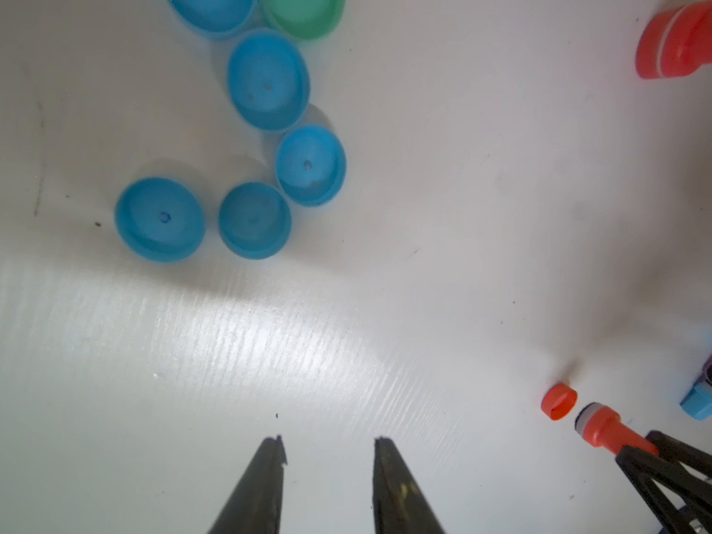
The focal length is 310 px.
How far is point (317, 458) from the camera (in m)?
0.173
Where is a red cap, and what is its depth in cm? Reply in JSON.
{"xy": [557, 403], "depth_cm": 22.6}
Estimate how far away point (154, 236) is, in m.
0.107
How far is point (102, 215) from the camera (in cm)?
10.1
